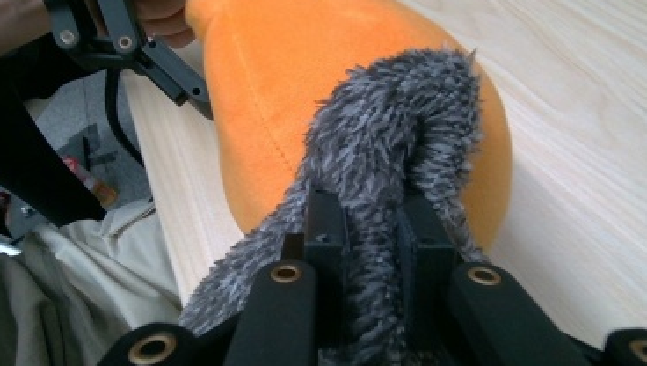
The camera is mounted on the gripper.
Q: Between the surface at [398, 132] and the surface at [584, 94], what's closest to the camera? Use a full sentence.
A: The surface at [398, 132] and the surface at [584, 94] differ in depth, and the closer of them is the surface at [398, 132].
Q: I'm trying to figure out if the surface at [94, 124] or the surface at [501, 178] is closer to the camera. Which? Use a full sentence.
A: Of the surface at [94, 124] and the surface at [501, 178], the one in front from the camera's view is the surface at [501, 178].
Q: Check: the surface at [626, 92] nearer than 10 centimetres to camera? (yes/no)
A: no
Q: checking depth order, the surface at [72, 217] or the surface at [429, 159] nearer the camera? Use a full sentence.
A: In this photo, of the surface at [72, 217] and the surface at [429, 159], the one closer to the camera is the surface at [429, 159].
Q: How far off is the surface at [584, 94] from the surface at [398, 132] (centimetres)? Use a full sentence.
A: The segment joining the surface at [398, 132] and the surface at [584, 94] has a length of 16.7 centimetres.
Q: How far would I have to move to get from the surface at [94, 124] to the surface at [72, 217] in a straight line (centimetres)? Use a full sentence.
A: In the real scene, the surface at [94, 124] and the surface at [72, 217] are separated by 110.5 centimetres, point to point.
